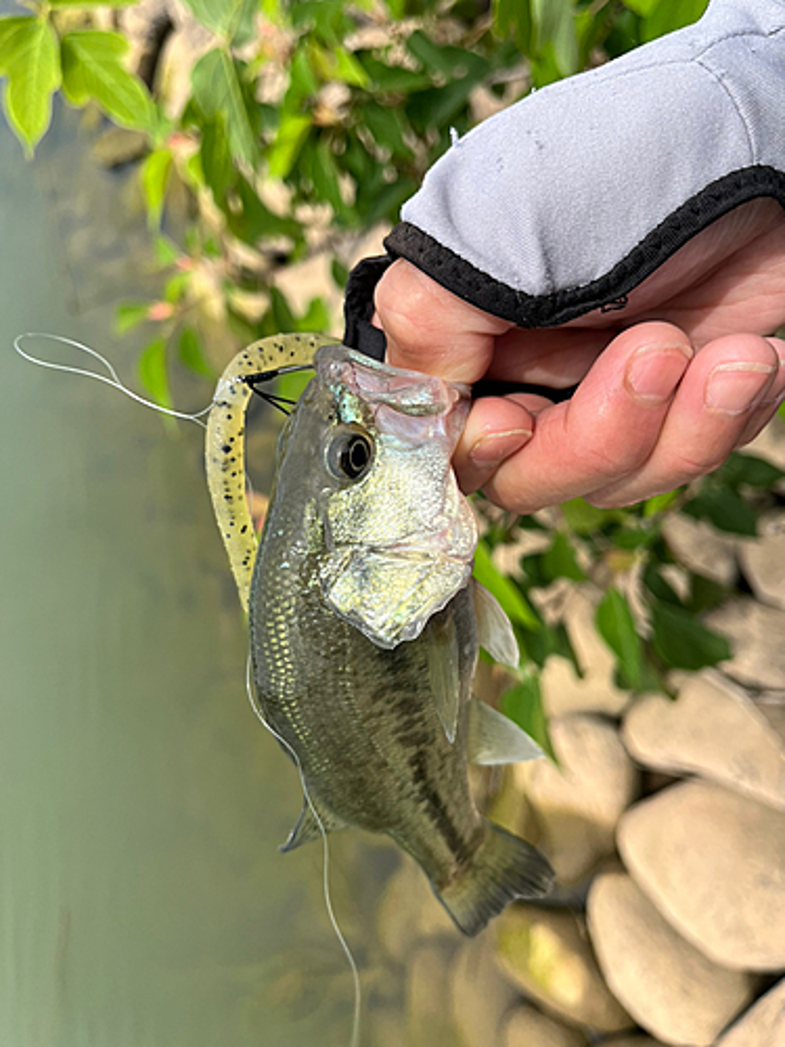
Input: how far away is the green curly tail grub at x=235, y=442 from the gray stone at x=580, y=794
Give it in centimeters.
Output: 32.3
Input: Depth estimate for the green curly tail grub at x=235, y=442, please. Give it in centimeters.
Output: 15.2
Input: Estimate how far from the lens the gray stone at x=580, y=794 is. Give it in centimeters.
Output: 41.8
